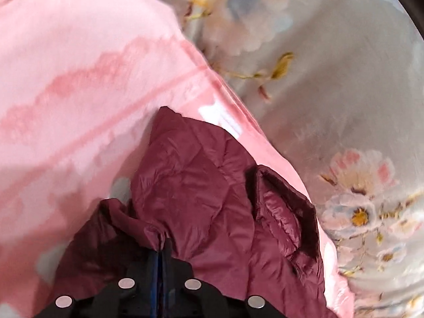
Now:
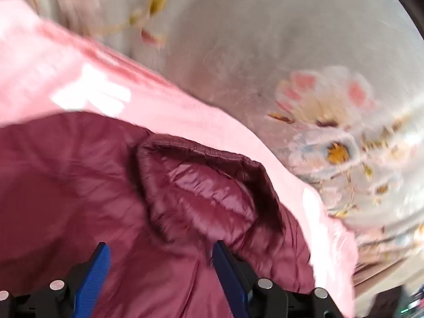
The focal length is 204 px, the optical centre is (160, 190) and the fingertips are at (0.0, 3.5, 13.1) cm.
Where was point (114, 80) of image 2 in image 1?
[229, 113]
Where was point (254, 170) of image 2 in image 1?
[308, 210]
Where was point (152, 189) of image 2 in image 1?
[260, 199]
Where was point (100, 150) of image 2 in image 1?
[236, 162]
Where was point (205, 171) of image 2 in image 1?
[279, 201]
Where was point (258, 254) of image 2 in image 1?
[300, 269]
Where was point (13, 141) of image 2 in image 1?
[188, 127]
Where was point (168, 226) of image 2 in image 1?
[264, 226]
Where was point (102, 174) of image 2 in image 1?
[234, 178]
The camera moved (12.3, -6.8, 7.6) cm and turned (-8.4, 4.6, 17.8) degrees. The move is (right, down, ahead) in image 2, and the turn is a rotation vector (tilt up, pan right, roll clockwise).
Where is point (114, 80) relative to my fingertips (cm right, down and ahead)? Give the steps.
Same point in image 1: (229, 113)
Lens distortion: too large to triangulate
Estimated depth: about 27.6 cm
Right of the camera: about -7.1 cm
Down from the camera: about -17.1 cm
Offset = (right, down, depth) - fingertips = (-7.1, -17.1, 27.6) - (0.0, 3.5, 13.1) = (-7.1, -20.6, 14.5) cm
If I closed now, would that point be between the fingertips? no
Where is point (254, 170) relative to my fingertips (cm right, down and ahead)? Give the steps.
Same point in image 1: (308, 210)
Lens distortion: too large to triangulate
Estimated depth: about 26.0 cm
Right of the camera: about 13.0 cm
Down from the camera: about -2.7 cm
Offset = (right, down, depth) - fingertips = (13.0, -2.7, 26.0) - (0.0, 3.5, 13.1) = (13.0, -6.2, 12.9) cm
If I closed now, would that point be between the fingertips? no
